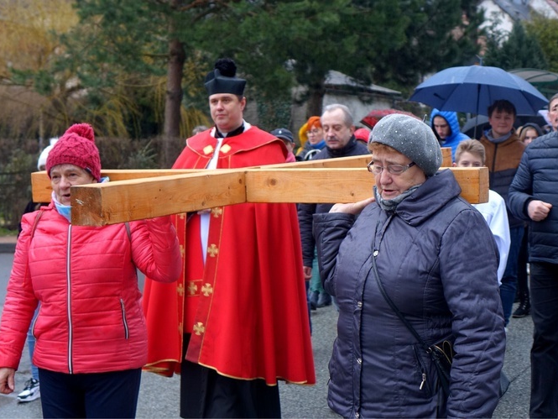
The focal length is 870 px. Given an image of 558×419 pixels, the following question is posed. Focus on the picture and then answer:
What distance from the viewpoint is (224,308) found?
448 cm

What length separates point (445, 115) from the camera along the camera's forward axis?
303 inches

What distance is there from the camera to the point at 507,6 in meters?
55.9

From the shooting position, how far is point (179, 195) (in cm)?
295

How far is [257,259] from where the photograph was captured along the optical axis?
4596mm

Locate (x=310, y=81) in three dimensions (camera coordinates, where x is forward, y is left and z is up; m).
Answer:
(20.43, -0.75, 3.03)

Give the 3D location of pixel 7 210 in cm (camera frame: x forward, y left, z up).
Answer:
(1708, 534, -2)

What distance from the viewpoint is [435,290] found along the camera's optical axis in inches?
111

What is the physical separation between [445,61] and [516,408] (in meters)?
20.5

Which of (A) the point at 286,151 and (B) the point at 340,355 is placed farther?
(A) the point at 286,151

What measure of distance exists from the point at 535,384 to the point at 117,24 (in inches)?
501

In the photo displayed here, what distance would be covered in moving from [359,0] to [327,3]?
2.56m

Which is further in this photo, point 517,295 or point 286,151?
point 517,295

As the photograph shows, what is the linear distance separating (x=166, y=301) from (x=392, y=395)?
2093 mm

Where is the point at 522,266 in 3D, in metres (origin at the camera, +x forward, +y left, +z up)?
(8.60, -2.43, -0.57)

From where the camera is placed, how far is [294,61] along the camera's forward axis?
20.5m

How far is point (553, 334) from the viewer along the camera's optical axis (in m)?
4.95

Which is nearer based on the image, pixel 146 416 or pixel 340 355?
pixel 340 355

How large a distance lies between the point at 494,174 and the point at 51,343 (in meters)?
4.56

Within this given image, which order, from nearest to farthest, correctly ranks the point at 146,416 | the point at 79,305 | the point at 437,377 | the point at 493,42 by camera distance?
the point at 437,377 → the point at 79,305 → the point at 146,416 → the point at 493,42

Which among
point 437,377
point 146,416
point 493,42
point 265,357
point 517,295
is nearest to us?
point 437,377

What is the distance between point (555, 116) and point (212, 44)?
10.8 m

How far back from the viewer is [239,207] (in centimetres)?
458
